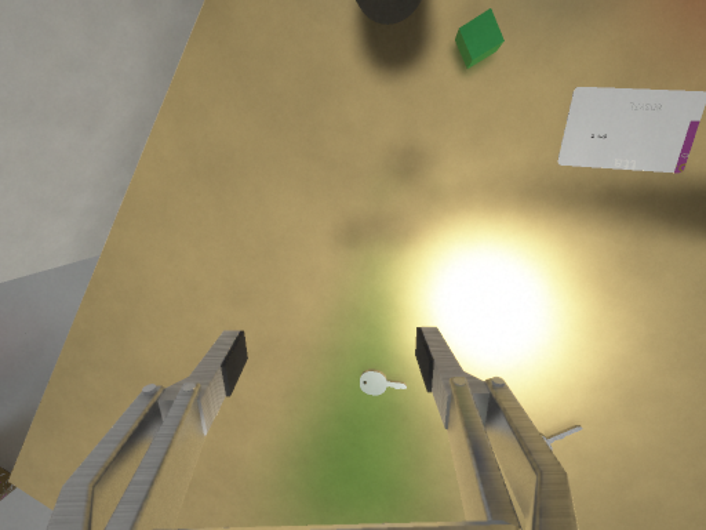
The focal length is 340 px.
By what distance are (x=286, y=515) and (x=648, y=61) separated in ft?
1.791

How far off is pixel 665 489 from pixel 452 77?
0.415m

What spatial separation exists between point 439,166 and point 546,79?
0.094 metres

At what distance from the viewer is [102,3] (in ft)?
1.809

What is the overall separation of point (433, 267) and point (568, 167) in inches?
4.97

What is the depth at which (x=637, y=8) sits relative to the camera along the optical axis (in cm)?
22.8

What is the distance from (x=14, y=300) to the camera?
3.960 feet

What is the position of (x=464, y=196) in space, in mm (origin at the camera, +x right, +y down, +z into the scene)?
(90, -55, 277)

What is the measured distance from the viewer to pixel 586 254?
0.899ft

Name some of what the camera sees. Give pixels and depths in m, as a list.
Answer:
- card (630, 129): 0.246 m
- block (479, 39): 0.228 m
- key (378, 383): 0.331 m

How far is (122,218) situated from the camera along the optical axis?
33.1 centimetres

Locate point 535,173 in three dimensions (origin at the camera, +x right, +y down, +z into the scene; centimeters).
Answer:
(14.1, -7.1, 26.4)

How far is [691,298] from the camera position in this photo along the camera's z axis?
0.888 ft

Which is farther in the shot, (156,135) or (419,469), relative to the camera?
(419,469)

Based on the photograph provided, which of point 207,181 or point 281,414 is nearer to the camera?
point 207,181

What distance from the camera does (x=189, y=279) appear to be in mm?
338

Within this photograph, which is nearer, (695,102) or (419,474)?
(695,102)

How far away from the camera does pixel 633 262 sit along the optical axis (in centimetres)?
27.0
